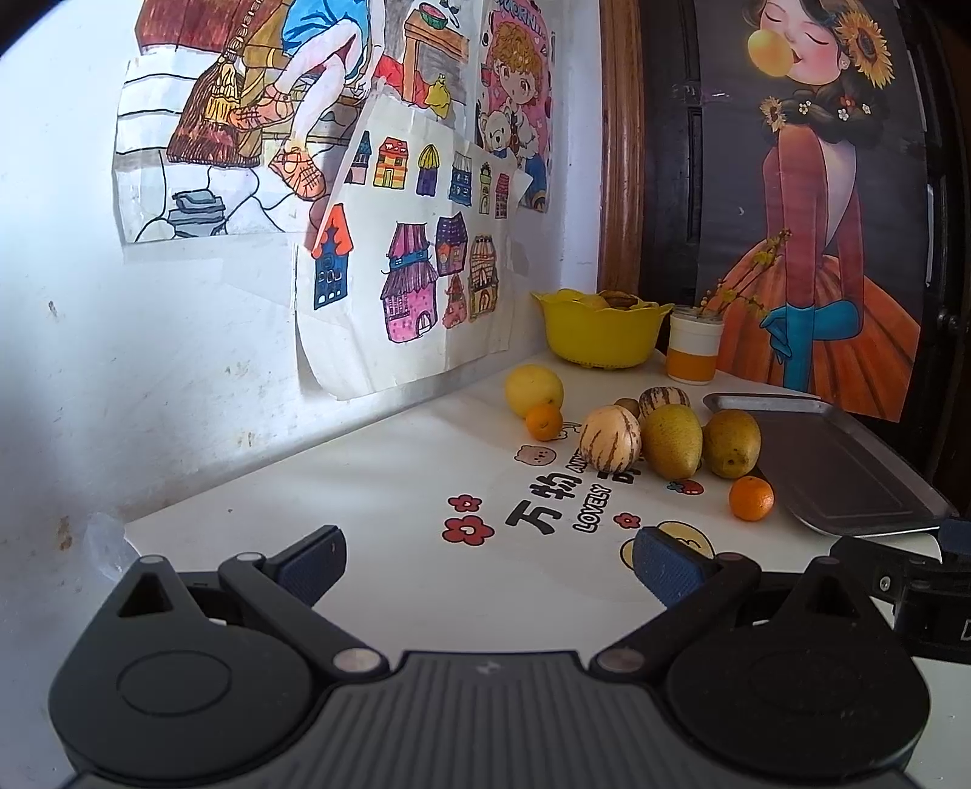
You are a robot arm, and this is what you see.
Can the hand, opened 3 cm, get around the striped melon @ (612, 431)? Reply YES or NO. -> NO
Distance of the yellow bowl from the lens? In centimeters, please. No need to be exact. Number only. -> 59
